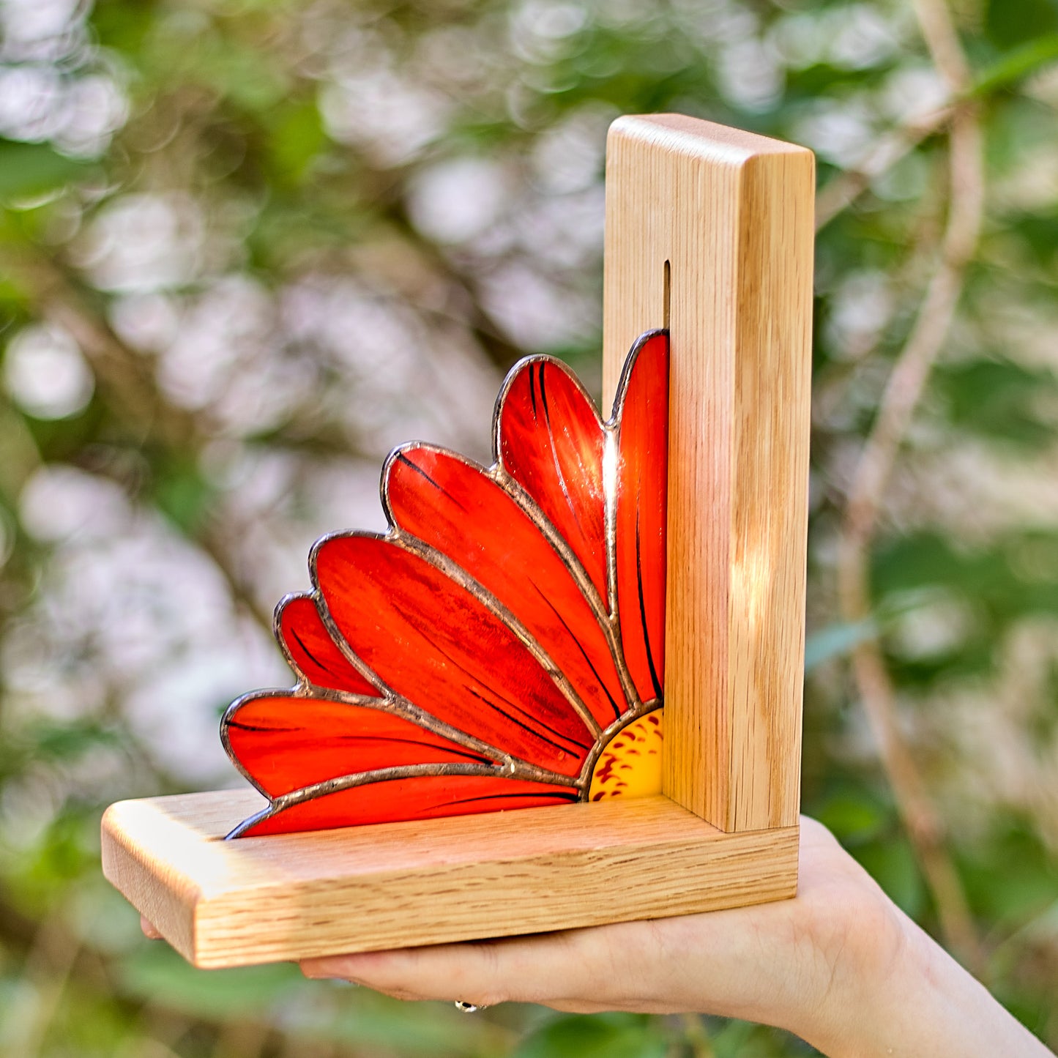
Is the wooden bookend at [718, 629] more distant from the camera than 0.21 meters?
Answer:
yes
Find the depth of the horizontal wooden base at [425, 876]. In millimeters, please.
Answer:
around 448 millimeters
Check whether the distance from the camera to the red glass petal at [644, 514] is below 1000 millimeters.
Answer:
yes
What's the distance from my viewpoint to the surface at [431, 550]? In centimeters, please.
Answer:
around 47.4 centimeters
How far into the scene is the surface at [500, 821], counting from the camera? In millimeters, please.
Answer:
around 478 millimeters
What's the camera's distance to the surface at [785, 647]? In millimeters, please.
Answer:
around 476 millimeters
